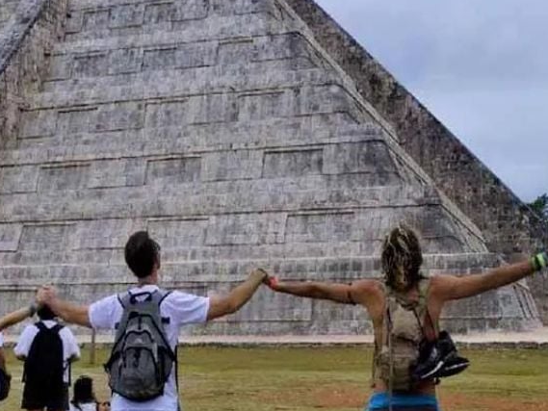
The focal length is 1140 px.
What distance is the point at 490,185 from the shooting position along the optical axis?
2287cm

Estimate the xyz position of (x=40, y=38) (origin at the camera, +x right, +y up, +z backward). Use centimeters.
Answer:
(-469, 335, -2280)

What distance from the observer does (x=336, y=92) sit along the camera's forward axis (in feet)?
63.6

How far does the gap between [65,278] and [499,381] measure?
8231mm

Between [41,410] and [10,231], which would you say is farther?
[10,231]

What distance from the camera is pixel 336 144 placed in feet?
61.8

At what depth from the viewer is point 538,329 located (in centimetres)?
1775

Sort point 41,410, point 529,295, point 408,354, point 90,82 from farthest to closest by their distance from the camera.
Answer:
point 90,82 > point 529,295 > point 41,410 > point 408,354

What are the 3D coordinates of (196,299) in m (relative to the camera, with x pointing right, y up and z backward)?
(-0.33, -0.40, -4.86)

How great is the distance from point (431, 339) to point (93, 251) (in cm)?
1514

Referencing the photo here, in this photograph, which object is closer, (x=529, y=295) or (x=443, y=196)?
(x=529, y=295)

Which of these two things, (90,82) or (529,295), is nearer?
(529,295)

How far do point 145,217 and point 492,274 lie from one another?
1496 cm

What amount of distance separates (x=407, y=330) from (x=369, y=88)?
20418 millimetres

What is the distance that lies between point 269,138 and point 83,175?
3.54 m

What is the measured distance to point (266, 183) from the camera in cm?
1896

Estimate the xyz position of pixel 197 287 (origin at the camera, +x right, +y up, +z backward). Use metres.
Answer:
(-1.19, -1.27, -17.91)

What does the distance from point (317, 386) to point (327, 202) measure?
20.0ft

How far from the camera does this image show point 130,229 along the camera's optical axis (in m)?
19.1

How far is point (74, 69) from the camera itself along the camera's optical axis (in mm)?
22522

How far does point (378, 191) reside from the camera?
59.6 ft

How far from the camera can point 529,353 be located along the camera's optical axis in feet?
52.3

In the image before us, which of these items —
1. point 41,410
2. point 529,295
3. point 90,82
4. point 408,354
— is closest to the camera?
point 408,354
